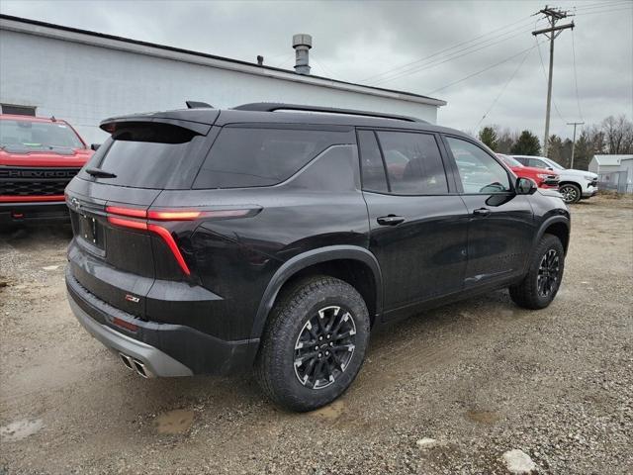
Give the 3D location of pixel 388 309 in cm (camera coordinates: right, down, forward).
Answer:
(50, 50, 313)

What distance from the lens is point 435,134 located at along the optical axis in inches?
140

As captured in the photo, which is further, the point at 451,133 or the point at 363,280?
the point at 451,133

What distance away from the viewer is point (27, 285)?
16.6 ft

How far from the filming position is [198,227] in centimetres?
219

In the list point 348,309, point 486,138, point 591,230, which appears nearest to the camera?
point 348,309

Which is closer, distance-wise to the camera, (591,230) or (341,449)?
(341,449)

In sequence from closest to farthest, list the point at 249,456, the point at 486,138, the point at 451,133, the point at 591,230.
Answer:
the point at 249,456
the point at 451,133
the point at 591,230
the point at 486,138

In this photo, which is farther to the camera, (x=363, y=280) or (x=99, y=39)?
(x=99, y=39)

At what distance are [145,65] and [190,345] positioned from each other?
43.2 feet

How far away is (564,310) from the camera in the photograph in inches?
183

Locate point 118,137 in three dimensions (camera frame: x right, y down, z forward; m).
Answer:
(-1.27, -0.64, 2.89)

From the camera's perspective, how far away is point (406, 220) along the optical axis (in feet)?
10.1

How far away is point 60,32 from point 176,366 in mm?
12542

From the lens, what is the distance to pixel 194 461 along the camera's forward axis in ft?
7.64

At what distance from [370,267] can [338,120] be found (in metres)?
0.98

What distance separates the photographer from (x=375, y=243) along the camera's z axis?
2898mm

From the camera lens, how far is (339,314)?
109 inches

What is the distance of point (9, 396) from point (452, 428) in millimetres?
2786

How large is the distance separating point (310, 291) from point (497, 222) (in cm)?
203

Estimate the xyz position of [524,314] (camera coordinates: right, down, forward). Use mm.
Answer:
(2079, 766, 4516)

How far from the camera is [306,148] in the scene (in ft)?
8.96

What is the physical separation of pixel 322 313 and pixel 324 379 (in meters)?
0.43
